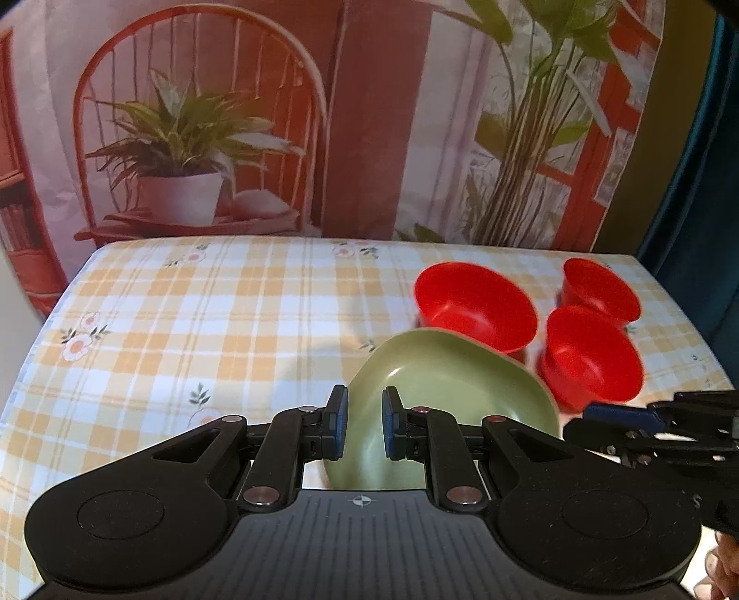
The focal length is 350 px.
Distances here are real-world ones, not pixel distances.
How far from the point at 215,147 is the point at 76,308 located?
0.287m

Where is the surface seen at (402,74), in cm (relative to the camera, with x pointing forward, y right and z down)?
(37.0, 5.3, -30.8)

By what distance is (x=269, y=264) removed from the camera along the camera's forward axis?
39.5cm

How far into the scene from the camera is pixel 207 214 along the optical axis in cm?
48.9

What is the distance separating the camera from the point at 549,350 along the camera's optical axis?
0.268m

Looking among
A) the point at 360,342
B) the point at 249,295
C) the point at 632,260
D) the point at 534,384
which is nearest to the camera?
the point at 534,384

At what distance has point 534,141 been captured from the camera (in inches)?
16.95

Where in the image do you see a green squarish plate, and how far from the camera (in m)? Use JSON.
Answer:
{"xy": [453, 393], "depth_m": 0.241}

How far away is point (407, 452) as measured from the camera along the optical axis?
3.97 inches

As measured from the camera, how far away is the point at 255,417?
25.2 cm

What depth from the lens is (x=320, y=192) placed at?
1.635 ft

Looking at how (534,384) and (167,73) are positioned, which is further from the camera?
(167,73)

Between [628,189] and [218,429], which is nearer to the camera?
[218,429]

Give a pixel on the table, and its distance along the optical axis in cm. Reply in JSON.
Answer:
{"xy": [208, 323], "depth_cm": 31.6}

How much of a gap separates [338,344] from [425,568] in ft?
0.910

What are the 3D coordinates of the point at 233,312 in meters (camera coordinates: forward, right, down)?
(0.332, -0.130, 0.001)

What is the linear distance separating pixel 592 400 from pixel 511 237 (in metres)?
0.384

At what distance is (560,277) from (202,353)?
469 millimetres

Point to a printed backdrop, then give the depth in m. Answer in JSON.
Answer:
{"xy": [194, 153], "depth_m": 0.418}

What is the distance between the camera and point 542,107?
1.277ft
